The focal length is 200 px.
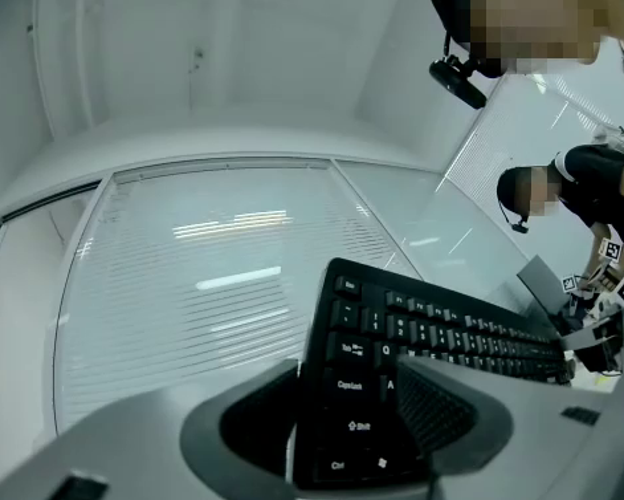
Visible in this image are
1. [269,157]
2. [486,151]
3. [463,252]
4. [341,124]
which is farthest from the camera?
[341,124]

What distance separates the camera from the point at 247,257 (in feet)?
2.178

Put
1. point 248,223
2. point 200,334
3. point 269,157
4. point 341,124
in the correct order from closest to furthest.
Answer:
point 200,334 → point 248,223 → point 269,157 → point 341,124

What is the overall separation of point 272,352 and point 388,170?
1405mm

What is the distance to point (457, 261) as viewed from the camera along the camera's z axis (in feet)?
2.701

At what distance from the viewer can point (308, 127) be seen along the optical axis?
152.9cm

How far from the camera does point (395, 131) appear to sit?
2052 millimetres

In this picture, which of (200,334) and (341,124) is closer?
(200,334)

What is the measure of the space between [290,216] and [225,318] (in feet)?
1.590

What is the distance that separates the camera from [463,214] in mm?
1198

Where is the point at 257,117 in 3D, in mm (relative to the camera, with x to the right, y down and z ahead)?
(-476, -1090, 1514)

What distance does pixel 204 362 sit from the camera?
42.7cm

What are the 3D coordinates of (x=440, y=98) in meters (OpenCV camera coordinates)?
(1.210, -1.561, 1.493)

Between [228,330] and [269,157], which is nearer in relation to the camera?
[228,330]

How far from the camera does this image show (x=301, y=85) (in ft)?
6.012

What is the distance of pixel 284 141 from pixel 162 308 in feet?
3.842

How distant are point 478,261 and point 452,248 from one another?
0.627 ft

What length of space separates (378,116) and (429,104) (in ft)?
2.291

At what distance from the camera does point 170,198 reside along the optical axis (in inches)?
31.43

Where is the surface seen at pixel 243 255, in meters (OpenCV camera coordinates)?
(-0.231, 0.016, 0.667)

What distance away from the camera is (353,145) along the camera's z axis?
145.7 centimetres

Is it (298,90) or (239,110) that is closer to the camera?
(239,110)

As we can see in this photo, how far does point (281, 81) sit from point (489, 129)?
203.3 cm
